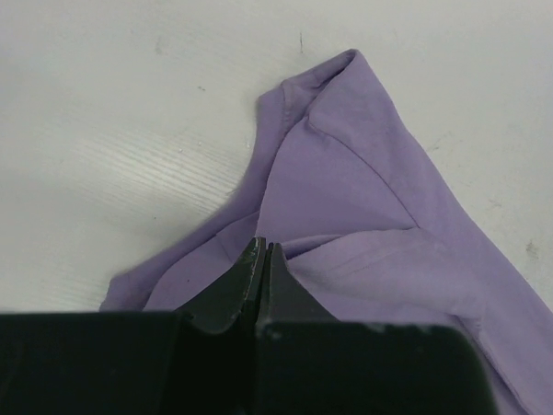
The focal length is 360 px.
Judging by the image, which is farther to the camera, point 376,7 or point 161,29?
point 376,7

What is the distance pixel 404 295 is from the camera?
29.4cm

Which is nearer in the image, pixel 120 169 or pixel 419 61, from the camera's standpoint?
pixel 120 169

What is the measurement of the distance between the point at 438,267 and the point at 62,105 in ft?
1.01

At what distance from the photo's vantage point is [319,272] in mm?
274

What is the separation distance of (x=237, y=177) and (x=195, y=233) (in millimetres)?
51

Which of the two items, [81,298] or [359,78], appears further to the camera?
[359,78]

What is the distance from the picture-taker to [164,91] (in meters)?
0.26

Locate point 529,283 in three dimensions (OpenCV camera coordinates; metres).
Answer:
(0.248, 0.075, 0.349)

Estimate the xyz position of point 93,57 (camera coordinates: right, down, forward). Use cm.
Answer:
(-12.4, -10.1, 24.2)

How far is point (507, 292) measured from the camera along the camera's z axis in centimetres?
32.5

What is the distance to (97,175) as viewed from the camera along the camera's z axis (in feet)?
0.80

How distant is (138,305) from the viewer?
24.6cm

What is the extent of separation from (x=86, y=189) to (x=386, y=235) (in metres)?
0.22

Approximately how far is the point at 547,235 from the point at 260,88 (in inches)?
12.48

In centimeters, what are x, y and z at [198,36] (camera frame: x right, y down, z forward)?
(-5.7, -12.4, 26.2)

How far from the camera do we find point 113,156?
0.806 feet

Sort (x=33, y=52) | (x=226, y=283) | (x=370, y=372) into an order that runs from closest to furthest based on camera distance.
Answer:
(x=370, y=372), (x=226, y=283), (x=33, y=52)

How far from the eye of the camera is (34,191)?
0.763ft

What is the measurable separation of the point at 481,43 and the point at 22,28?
37.1cm

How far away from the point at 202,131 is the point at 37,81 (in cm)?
11.0

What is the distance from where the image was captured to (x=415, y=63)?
1.026 ft

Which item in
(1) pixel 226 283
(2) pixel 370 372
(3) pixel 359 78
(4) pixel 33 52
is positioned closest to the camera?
(2) pixel 370 372
